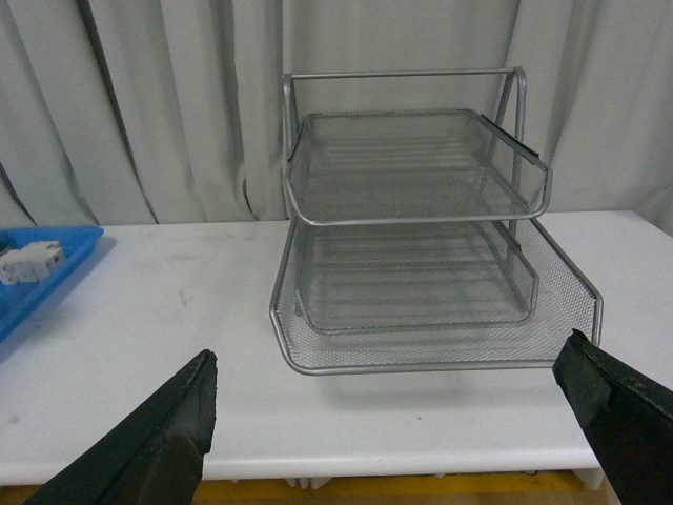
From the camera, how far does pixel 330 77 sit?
56.2 cm

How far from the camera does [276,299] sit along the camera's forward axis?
32.7 cm

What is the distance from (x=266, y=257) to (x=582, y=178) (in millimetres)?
543

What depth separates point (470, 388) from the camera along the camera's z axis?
0.425 m

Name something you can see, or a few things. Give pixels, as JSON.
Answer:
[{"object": "rack", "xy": [411, 179]}]

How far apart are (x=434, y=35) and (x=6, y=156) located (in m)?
0.697

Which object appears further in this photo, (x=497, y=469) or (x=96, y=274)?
(x=96, y=274)

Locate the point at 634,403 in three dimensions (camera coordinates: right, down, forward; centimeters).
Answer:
(5.5, 2.7, 7.7)

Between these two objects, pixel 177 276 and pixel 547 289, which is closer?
pixel 547 289

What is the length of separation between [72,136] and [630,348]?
0.818 m

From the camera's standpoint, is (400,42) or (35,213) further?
(35,213)

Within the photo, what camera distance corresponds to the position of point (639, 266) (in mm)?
605

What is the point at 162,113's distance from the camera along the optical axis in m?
0.640

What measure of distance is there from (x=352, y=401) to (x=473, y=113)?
46.8cm

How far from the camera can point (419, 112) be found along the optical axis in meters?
0.649

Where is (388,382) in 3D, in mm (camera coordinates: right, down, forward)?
(54, 130, 436)

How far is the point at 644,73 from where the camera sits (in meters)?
0.601

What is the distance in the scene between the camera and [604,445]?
0.085 metres
